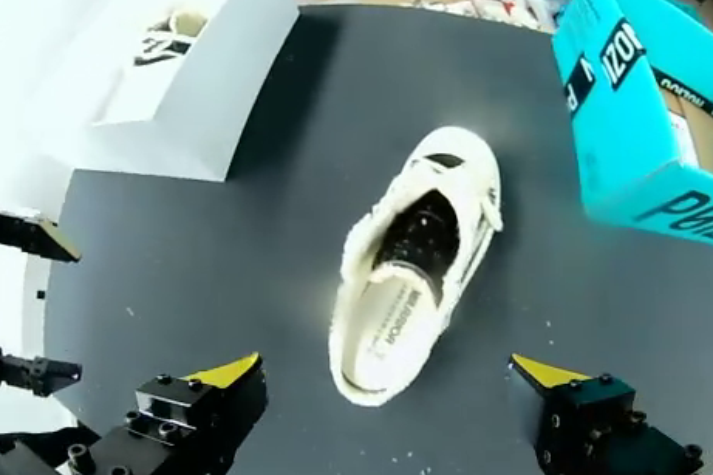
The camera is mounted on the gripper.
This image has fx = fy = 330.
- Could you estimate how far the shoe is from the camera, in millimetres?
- 220 millimeters
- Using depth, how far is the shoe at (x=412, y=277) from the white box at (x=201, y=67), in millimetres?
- 275 millimeters
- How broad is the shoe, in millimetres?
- 82 millimeters
